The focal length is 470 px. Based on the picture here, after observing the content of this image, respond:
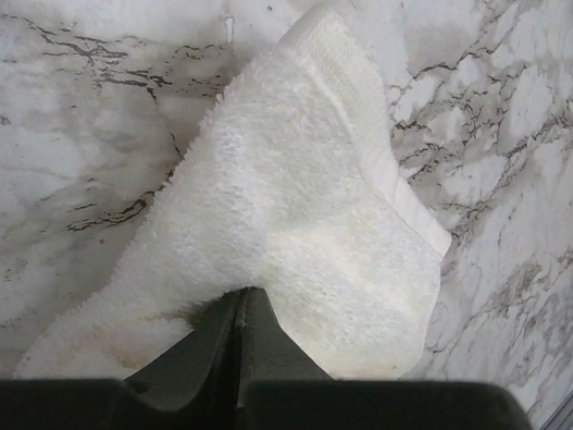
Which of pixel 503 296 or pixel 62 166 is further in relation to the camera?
pixel 503 296

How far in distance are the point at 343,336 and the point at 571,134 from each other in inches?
12.26

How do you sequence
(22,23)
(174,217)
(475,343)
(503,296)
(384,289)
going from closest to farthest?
1. (22,23)
2. (174,217)
3. (384,289)
4. (475,343)
5. (503,296)

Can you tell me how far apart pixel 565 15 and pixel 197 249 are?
1.023 ft

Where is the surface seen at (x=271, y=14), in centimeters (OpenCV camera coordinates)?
(-0.5, -5.9, 14.3)

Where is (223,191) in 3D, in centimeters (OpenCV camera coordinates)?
(-1.6, -0.6, 11.8)

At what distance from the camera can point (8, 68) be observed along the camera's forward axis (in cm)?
9.6

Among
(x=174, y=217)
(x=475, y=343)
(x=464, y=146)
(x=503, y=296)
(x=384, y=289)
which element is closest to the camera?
(x=174, y=217)

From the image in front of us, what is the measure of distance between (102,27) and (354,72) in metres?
0.06

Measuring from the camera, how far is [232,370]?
8.7 cm

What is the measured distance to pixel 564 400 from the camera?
57.8cm

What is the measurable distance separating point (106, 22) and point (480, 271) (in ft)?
0.86

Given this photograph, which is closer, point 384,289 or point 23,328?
point 23,328

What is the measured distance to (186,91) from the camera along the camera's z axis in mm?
127

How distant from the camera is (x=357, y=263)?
16.0 centimetres

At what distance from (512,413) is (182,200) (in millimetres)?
95

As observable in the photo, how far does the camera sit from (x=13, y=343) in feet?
0.35

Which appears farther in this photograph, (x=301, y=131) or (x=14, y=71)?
(x=301, y=131)

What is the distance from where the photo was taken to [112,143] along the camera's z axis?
0.12 meters

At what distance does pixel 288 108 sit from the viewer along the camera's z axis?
0.12 m

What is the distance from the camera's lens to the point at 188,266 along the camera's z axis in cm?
11.9

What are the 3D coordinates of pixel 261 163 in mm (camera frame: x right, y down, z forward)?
(-7, -13, 122)
